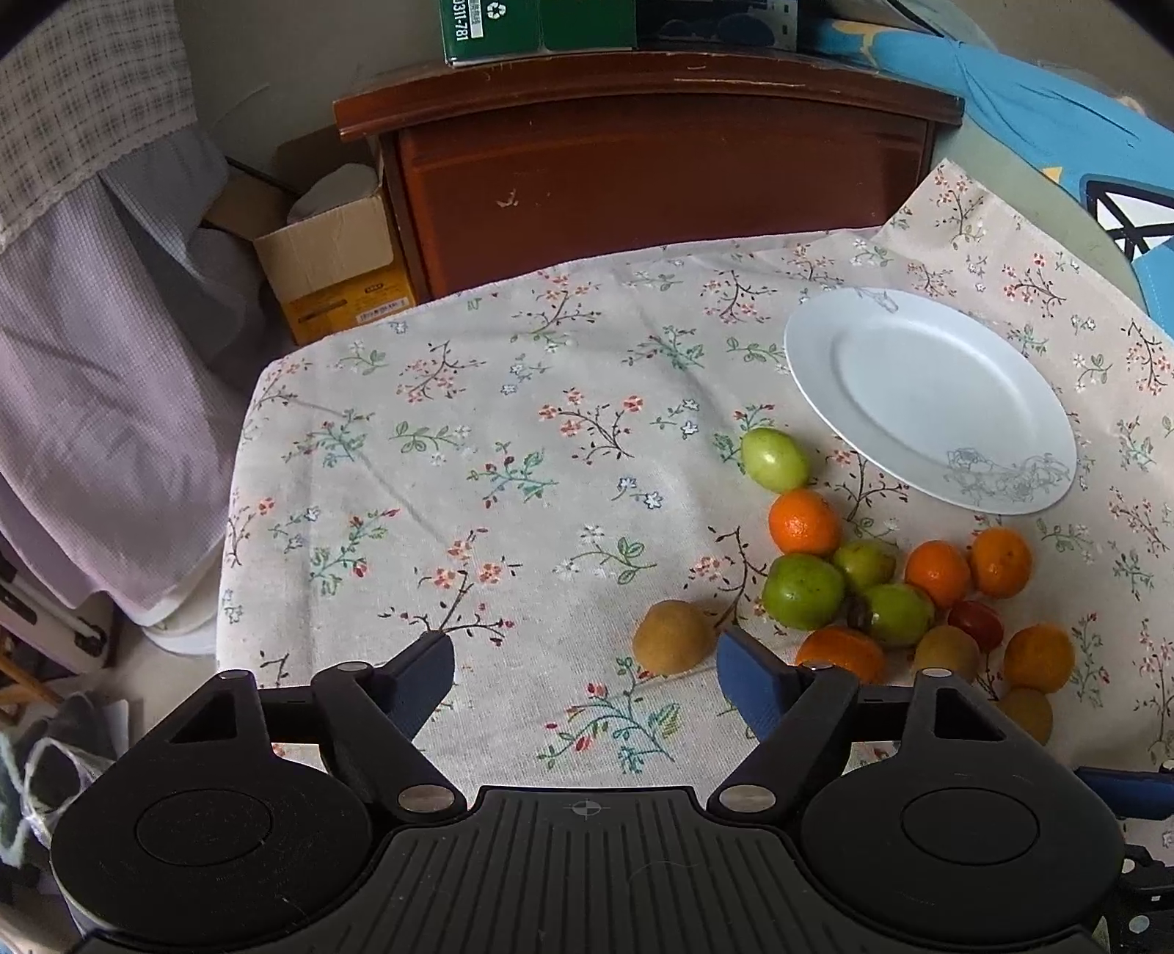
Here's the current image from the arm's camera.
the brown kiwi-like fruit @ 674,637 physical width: 2.9 centimeters
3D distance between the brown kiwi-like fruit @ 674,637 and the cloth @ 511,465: 12.5 centimeters
